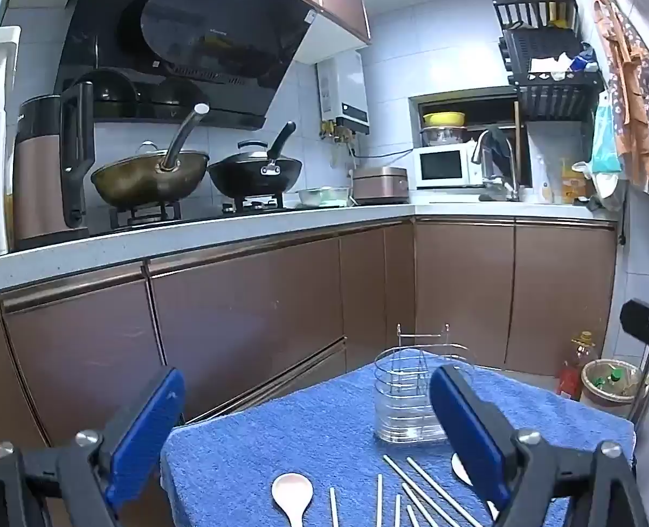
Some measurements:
(1) what depth is the spot at (347, 254) at
Solution: 98.2 cm
(2) Tell me if the spot at (440, 500) is beyond 20 cm from the camera. True or false?
Solution: True
(3) Could you estimate how far the spot at (184, 442) is from the camera?
Solution: 43.8 cm
